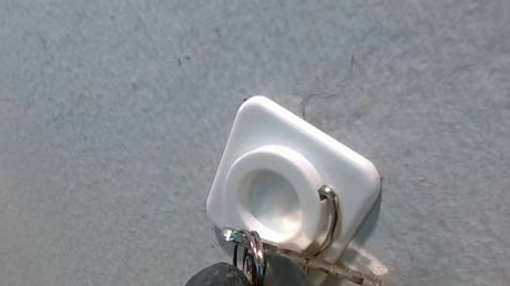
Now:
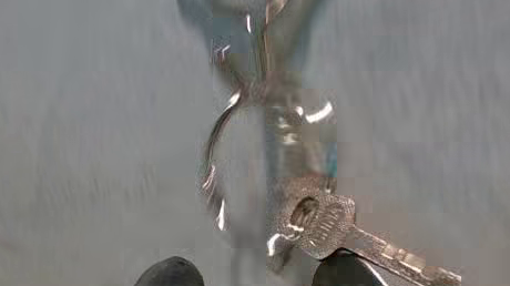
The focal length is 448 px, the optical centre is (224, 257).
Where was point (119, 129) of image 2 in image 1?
out of view
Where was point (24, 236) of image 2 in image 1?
out of view
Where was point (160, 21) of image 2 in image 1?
[199, 250]
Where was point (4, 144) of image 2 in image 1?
out of view
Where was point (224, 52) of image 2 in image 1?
moved
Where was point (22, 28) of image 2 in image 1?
[80, 239]
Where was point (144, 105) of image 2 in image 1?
out of view
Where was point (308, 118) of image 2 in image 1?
moved
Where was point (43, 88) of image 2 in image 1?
[99, 285]
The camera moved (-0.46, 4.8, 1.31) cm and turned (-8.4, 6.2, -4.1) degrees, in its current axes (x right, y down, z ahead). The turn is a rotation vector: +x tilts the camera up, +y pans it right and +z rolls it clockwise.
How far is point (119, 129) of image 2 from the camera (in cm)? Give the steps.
Same point in image 1: out of view, so can't triangulate
Depth ≈ 17.3 cm
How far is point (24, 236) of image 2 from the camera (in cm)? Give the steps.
Same point in image 1: out of view, so can't triangulate
Depth ≈ 24.8 cm
